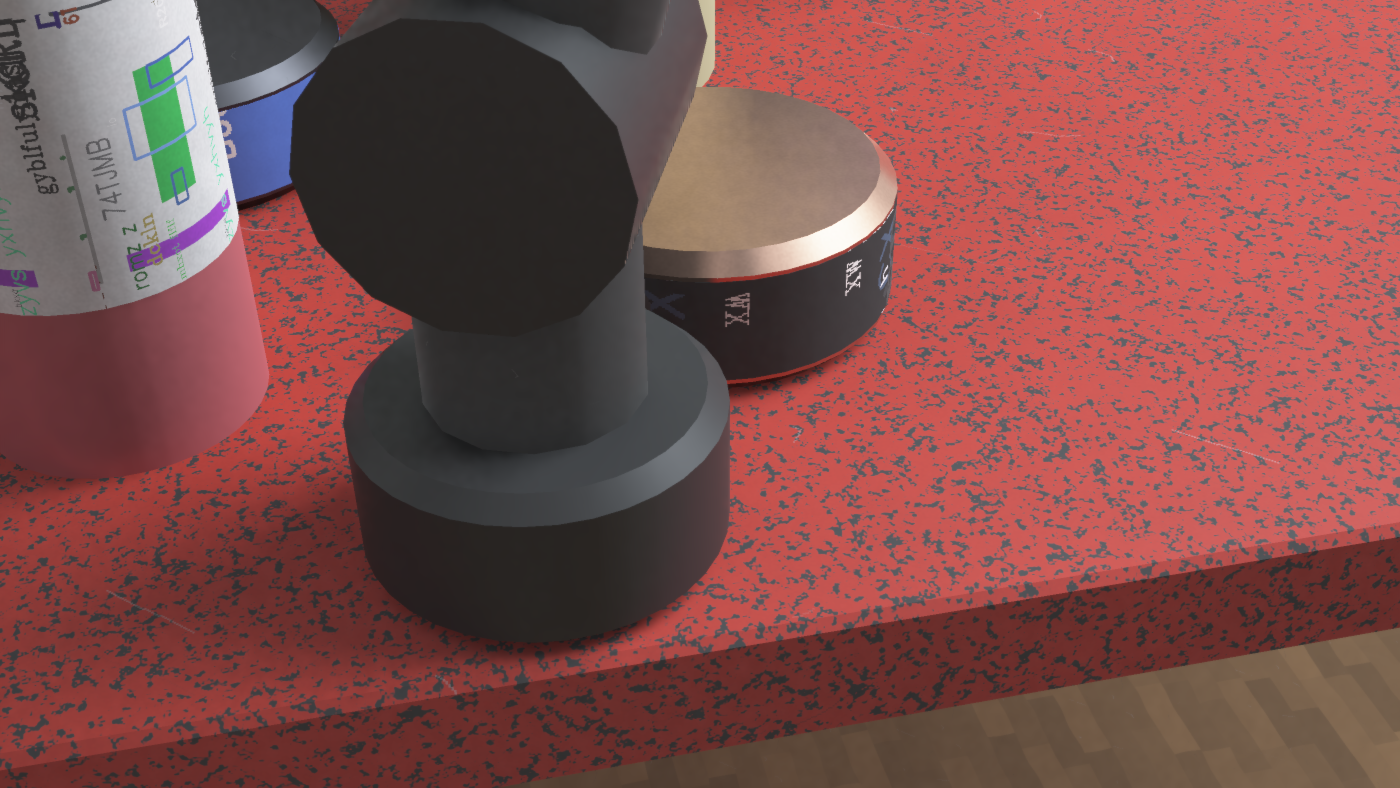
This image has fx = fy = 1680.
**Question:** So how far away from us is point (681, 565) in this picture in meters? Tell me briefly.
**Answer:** It's roughly 0.303 metres from the lens.

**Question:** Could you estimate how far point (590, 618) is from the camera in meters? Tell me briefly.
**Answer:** 0.297 metres, roughly.

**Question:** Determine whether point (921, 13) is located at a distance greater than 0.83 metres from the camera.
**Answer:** No

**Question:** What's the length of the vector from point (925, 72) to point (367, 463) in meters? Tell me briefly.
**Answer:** They're about 0.258 metres apart.

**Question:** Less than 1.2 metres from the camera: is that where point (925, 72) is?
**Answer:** Yes

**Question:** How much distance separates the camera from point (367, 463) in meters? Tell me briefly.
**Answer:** Depth: 0.294 metres.

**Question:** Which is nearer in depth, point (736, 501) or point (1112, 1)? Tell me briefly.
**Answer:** Going with point (736, 501).

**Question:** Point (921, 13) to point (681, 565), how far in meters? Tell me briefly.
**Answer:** I get 0.280 metres.

